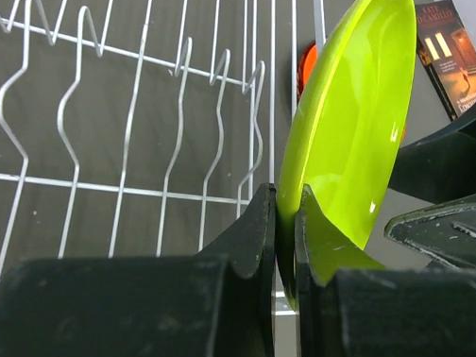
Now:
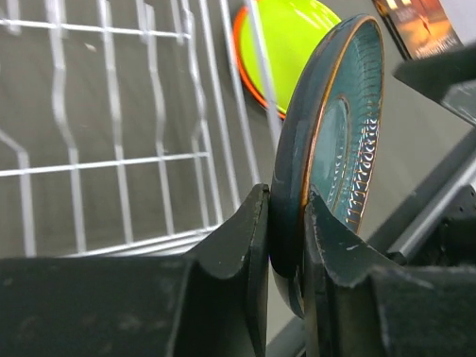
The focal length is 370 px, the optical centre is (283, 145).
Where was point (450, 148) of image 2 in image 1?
out of view
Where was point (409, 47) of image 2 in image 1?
[451, 97]
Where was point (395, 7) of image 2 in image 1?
[437, 58]
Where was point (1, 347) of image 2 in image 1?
on the gripper
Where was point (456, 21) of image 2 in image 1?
out of view
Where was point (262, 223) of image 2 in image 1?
on the gripper
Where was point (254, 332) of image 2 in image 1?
on the gripper
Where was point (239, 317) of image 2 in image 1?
on the gripper
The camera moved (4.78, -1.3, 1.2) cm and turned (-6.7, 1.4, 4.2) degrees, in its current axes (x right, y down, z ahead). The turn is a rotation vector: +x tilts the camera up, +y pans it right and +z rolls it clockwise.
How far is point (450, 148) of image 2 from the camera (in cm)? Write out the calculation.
Same point in image 1: out of view, so can't triangulate
Depth ≈ 54.3 cm
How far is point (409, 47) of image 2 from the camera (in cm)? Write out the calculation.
Same point in image 1: (451, 97)
Lens distortion: small
Without the rotation = (451, 97) rotated by (6.7, -1.4, -4.2) degrees = (439, 41)
Parallax in x = 439 - 409 = 30 px
Pixels from centre = 439 - 283 = 156 px
Depth = (focal length × move right - pixels from centre × move ahead) / parallax = (370 × 4.78 - 156 × 1.2) / 30 = (1768.6 - 187.2) / 30 = 1581.4 / 30 = 52.7 cm
